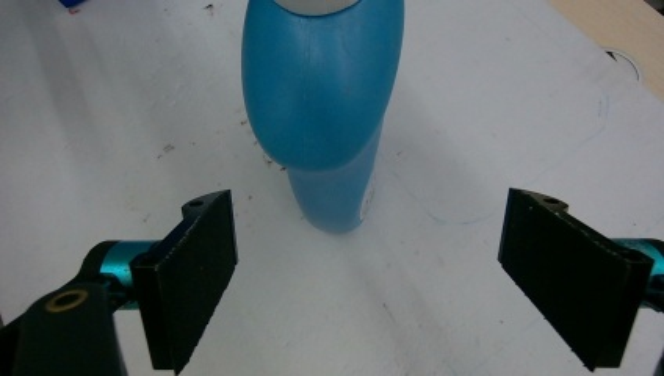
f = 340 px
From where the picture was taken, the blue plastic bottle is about 3.8 inches away.
